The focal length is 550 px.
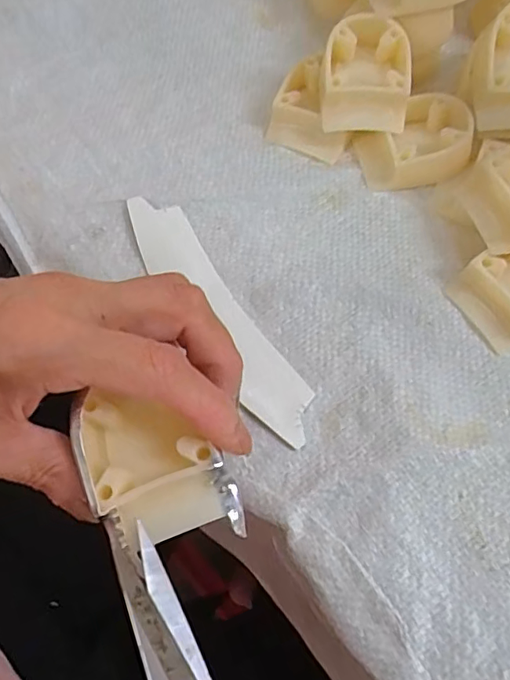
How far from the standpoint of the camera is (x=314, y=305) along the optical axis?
0.280 meters

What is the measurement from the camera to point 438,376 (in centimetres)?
26.6

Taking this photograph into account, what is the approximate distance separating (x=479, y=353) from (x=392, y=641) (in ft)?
0.449

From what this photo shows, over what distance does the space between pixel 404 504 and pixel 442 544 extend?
0.073ft

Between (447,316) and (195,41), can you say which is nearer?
(447,316)

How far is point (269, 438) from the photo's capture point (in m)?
0.254

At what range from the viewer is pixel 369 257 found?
29.2 cm

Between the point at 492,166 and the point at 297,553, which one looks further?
the point at 492,166

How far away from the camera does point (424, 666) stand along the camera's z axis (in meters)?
0.219

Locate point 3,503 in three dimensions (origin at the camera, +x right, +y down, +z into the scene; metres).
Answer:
(-0.164, 0.107, 0.356)

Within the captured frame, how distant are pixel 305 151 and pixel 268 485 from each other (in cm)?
18.9

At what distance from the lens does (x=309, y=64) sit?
319 mm

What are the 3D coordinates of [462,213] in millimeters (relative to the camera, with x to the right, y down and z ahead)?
(111, -67, 292)

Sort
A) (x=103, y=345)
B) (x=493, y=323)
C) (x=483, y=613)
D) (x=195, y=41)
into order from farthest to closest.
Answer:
(x=195, y=41) > (x=493, y=323) > (x=483, y=613) > (x=103, y=345)

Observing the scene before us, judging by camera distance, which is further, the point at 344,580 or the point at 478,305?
the point at 478,305

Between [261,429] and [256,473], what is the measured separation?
0.020 metres

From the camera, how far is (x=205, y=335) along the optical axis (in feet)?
0.596

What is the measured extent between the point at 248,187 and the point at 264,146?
3.0 cm

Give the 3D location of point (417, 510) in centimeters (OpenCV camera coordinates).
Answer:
(7.1, 7.5, 23.9)

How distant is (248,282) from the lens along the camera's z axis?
286 mm

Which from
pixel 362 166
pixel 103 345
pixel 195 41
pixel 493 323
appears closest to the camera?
pixel 103 345

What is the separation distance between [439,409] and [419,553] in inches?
2.55

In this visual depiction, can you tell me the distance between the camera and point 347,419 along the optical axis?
256mm
